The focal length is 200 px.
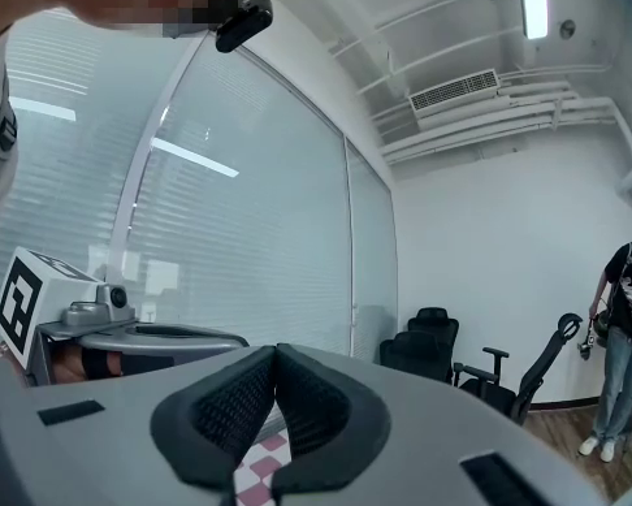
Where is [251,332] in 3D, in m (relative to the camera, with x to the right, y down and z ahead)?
(-0.205, 0.265, 0.601)

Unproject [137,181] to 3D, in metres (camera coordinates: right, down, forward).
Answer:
(-0.453, -0.186, 0.362)

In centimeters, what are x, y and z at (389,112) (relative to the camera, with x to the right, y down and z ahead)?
(89.3, -157.3, 194.7)

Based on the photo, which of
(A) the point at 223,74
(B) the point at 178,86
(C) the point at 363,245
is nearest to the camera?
(B) the point at 178,86

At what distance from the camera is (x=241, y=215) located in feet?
2.069

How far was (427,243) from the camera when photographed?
211.9 centimetres

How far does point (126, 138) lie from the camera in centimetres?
33.7

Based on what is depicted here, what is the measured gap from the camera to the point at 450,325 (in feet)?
5.733

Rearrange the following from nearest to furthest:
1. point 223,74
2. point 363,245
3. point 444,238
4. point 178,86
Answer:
point 178,86 < point 223,74 < point 363,245 < point 444,238

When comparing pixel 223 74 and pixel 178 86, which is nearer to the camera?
pixel 178 86

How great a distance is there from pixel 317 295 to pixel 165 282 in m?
0.648

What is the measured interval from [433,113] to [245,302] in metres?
2.278

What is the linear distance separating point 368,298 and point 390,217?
1.174 metres

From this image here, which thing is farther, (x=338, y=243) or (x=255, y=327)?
(x=338, y=243)

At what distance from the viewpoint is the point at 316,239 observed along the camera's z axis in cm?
96.5

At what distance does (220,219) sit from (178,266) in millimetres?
199

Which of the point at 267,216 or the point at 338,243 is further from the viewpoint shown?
the point at 338,243

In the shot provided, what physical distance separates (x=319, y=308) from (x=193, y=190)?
71.7cm

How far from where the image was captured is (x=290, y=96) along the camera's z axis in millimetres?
993

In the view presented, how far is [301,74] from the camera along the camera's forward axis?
1.165 meters

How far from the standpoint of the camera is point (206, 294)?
496mm

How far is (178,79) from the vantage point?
1.491 feet

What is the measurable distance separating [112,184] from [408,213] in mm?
2561
